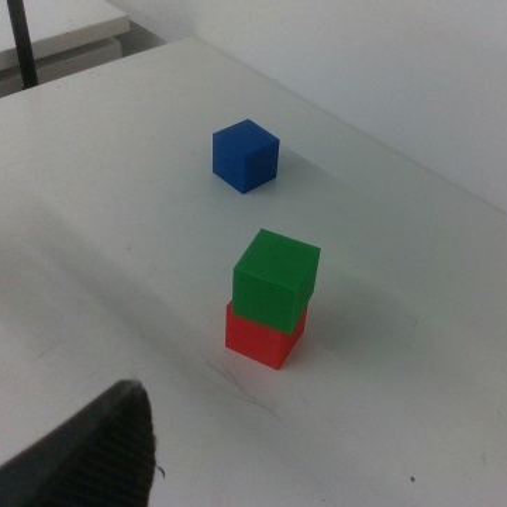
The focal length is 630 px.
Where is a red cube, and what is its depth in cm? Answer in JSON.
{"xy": [255, 340], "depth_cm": 50.8}
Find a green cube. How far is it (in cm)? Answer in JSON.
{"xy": [275, 272], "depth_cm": 46.3}
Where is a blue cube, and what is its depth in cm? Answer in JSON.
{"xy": [247, 145], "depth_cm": 65.7}
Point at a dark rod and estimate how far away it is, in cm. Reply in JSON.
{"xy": [21, 33], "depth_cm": 82.7}
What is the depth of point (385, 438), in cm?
48.5
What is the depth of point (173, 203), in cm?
65.6
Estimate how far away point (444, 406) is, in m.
0.51
